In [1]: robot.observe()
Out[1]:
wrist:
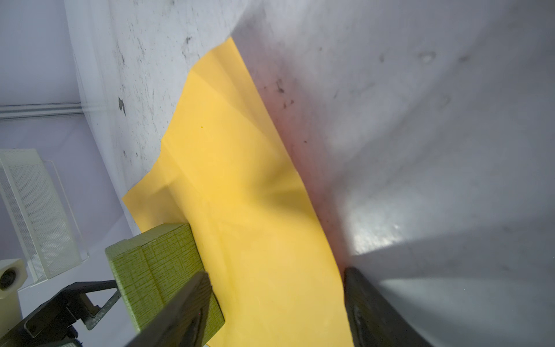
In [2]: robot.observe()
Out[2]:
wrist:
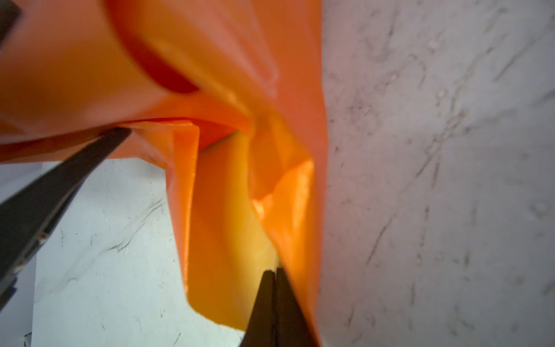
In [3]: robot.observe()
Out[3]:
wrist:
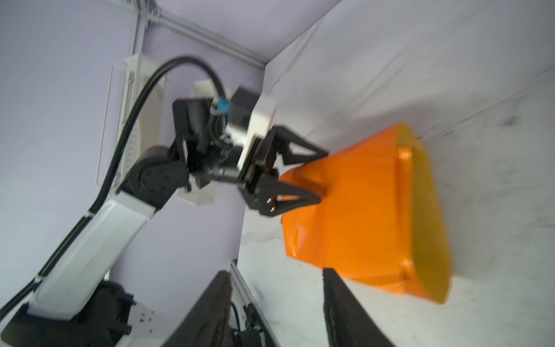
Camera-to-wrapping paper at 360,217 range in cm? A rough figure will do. 20
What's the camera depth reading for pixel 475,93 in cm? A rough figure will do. 20
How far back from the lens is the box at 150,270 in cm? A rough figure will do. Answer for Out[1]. 21
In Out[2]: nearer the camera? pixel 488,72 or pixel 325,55 pixel 488,72
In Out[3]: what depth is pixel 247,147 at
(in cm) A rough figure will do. 22
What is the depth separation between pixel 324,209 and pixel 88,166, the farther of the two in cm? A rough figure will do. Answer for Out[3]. 28
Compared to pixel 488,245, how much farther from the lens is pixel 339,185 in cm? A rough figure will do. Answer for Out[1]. 3
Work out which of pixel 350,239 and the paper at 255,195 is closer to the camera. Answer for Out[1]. pixel 350,239
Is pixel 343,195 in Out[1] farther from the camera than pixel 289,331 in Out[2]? yes
